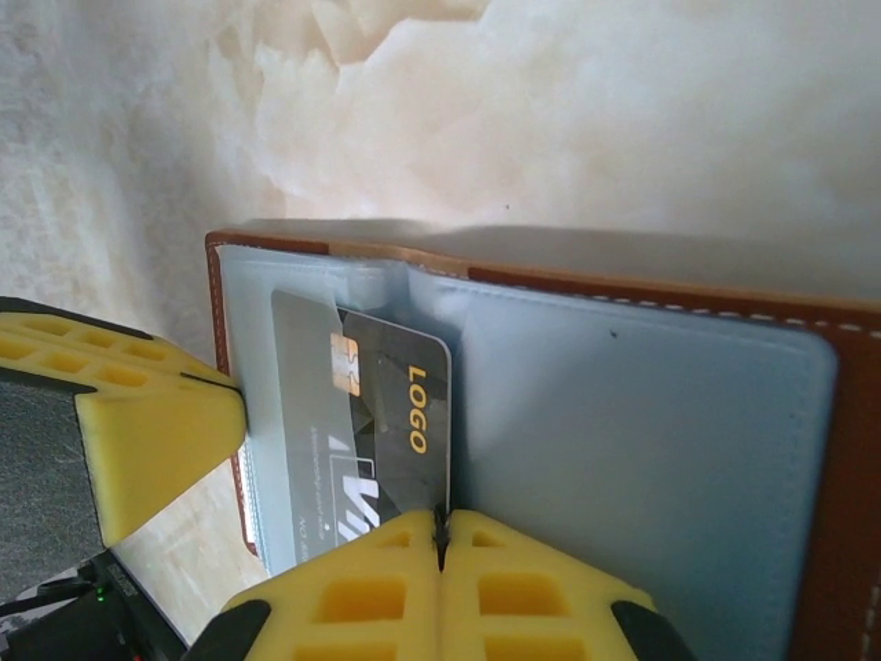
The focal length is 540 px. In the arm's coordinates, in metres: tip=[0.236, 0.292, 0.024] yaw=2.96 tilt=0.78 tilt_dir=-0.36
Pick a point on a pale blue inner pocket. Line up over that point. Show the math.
Pale blue inner pocket: pixel (661, 441)
Spot straight below the gripper: (496, 504)
Offset right in the image ≈ 0.031 m
Offset up in the image ≈ 0.028 m
Image right, in the arm's axes = (cos(yaw), sin(yaw)) = (cos(2.96), sin(2.96)) = (-0.984, 0.181)
Image up, in the arm's axes = (-sin(yaw), cos(yaw)) = (-0.181, -0.984)
Move = offset right * image right + offset up * image up = 0.031 * (-0.984, 0.181) + 0.028 * (-0.181, -0.984) = (-0.036, -0.022) m
Target = tip + move = (0.236, 0.292) + (-0.036, -0.022) = (0.200, 0.270) m
Distance to move = sqrt((-0.036)^2 + (-0.022)^2) = 0.042 m
Lined up before the move (within 0.02 m)? 0.042 >= 0.02, so no
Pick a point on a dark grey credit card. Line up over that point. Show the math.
Dark grey credit card: pixel (393, 400)
Spot straight below the gripper: (496, 504)
Offset right in the image ≈ -0.015 m
Offset up in the image ≈ 0.021 m
Image right, in the arm's axes = (cos(yaw), sin(yaw)) = (cos(2.96), sin(2.96)) = (-0.984, 0.181)
Image up, in the arm's axes = (-sin(yaw), cos(yaw)) = (-0.181, -0.984)
Move = offset right * image right + offset up * image up = -0.015 * (-0.984, 0.181) + 0.021 * (-0.181, -0.984) = (0.011, -0.023) m
Target = tip + move = (0.236, 0.292) + (0.011, -0.023) = (0.247, 0.269) m
Distance to move = sqrt(0.011^2 + (-0.023)^2) = 0.025 m
Lined up before the move (within 0.02 m)? 0.025 >= 0.02, so no
